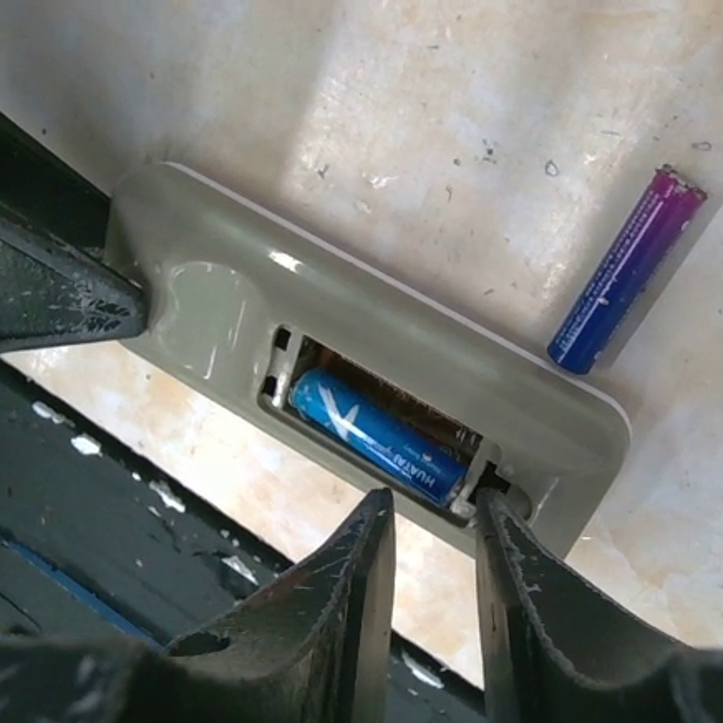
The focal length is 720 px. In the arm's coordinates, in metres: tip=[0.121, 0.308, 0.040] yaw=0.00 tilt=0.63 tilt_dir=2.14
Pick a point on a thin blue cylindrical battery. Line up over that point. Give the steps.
Thin blue cylindrical battery: pixel (412, 460)
Spot straight below the gripper: (446, 489)
Gap right in the picture: about -0.008 m
Gap up in the picture: about 0.006 m
Picture right, in the arm's axes = (cos(yaw), sin(yaw)) = (cos(0.00), sin(0.00)) = (1.000, 0.000)
Picture up, in the arm's axes = (-sin(yaw), cos(yaw)) = (0.000, 1.000)
Move = gap right * picture right + gap up * picture up = -0.008 * (1.000, 0.000) + 0.006 * (0.000, 1.000) = (-0.008, 0.006) m
New position = tip + move = (0.121, 0.308) + (-0.008, 0.006) = (0.113, 0.314) m
Distance to move = sqrt((-0.008)^2 + 0.006^2) = 0.010 m
Lined up before the move (within 0.02 m)? 0.010 < 0.02, so yes
